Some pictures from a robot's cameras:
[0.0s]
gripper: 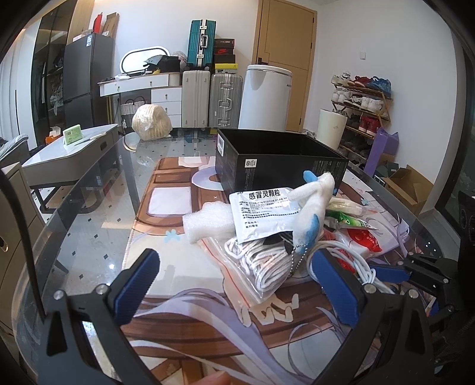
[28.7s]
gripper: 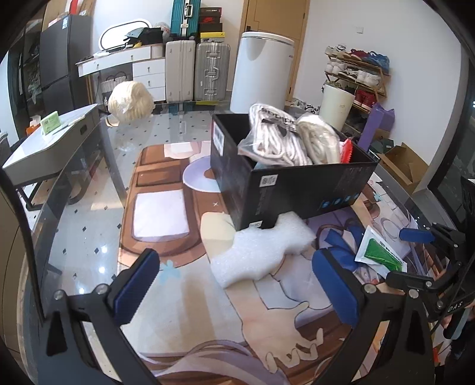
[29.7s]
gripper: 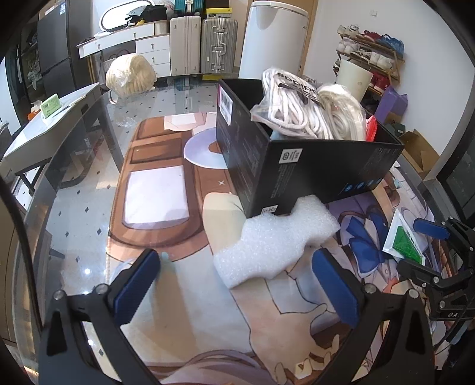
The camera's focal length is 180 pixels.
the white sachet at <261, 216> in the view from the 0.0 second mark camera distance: 17.2 centimeters.
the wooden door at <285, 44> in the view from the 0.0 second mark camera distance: 182.1 centimeters.
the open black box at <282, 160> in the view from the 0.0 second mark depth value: 19.8 centimeters.
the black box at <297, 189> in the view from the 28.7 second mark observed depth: 14.8 centimeters.
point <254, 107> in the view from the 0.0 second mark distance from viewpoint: 45.9 centimeters.
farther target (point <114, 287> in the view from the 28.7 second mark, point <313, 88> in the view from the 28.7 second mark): Point <313, 88> in the view from the 28.7 second mark.
